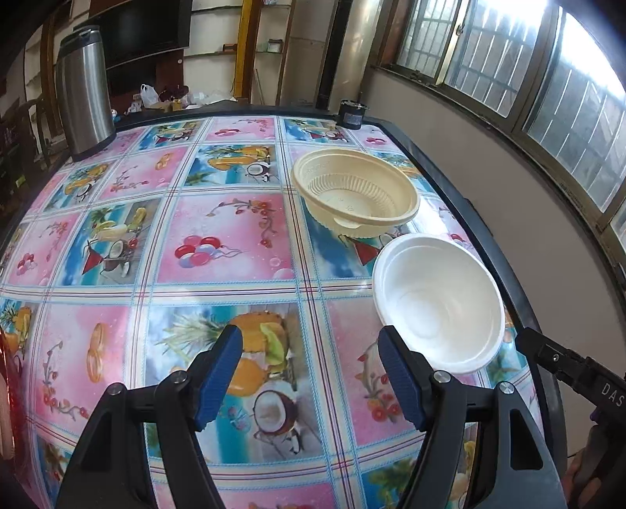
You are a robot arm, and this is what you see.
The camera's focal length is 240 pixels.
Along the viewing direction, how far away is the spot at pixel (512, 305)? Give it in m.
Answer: Roughly 0.23 m.
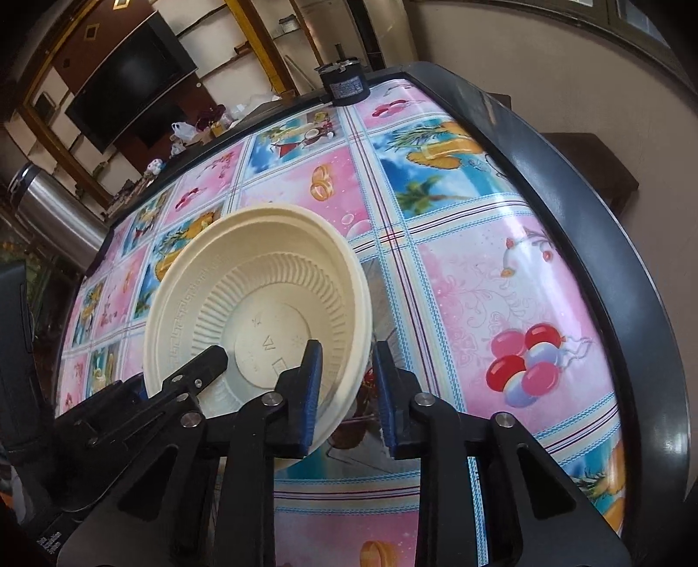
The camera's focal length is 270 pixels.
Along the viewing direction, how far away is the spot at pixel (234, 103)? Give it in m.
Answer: Roughly 1.67 m.
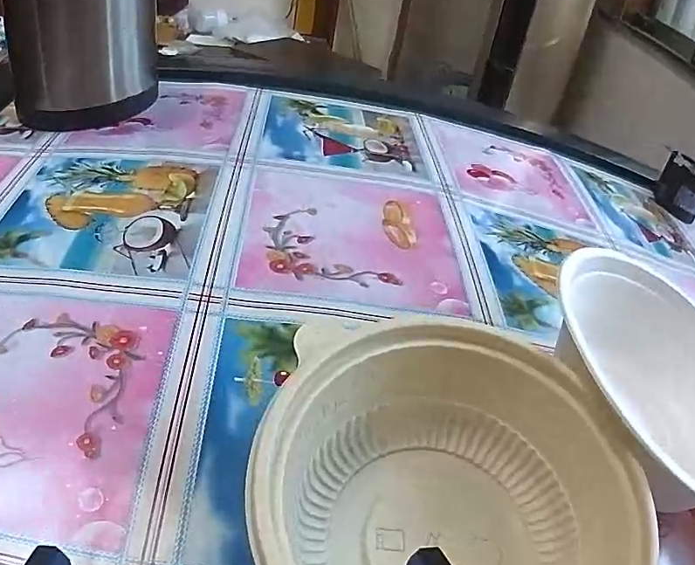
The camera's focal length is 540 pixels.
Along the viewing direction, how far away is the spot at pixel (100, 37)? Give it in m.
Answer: Roughly 0.36 m.
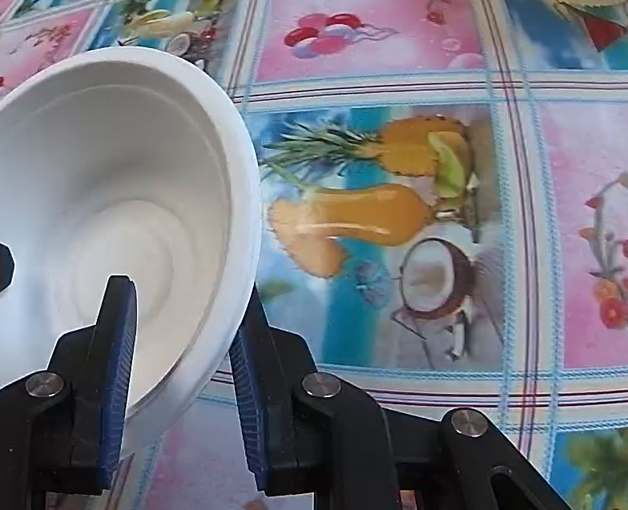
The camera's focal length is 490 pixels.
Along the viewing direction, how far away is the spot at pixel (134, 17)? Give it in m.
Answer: Roughly 0.33 m.
